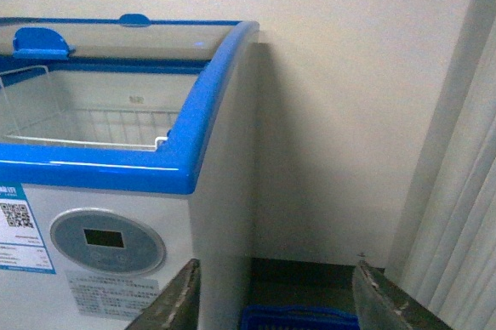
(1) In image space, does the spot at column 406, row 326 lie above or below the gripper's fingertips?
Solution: below
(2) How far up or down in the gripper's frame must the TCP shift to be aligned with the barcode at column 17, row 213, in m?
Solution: down: 0.098
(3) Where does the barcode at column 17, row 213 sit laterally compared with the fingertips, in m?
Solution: left: 0.219
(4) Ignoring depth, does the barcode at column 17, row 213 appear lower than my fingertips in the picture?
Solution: no
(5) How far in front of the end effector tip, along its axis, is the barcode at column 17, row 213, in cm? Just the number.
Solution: 18.2
